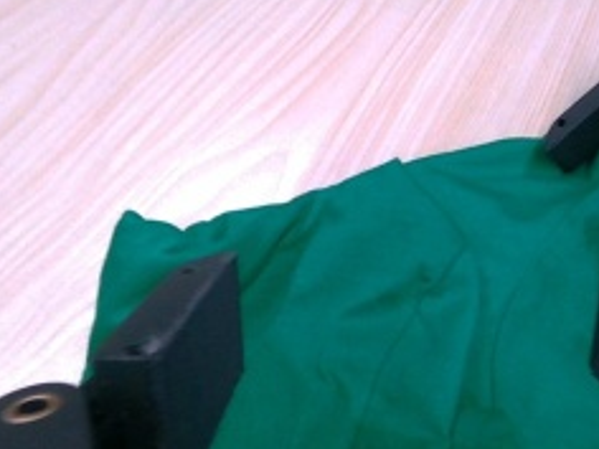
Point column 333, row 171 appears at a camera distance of 22 centimetres.
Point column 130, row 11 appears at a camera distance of 30 centimetres.
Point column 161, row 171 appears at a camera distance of 22 centimetres.
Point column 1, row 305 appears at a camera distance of 19 centimetres.
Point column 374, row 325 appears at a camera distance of 17 centimetres.
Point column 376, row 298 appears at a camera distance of 18 centimetres.
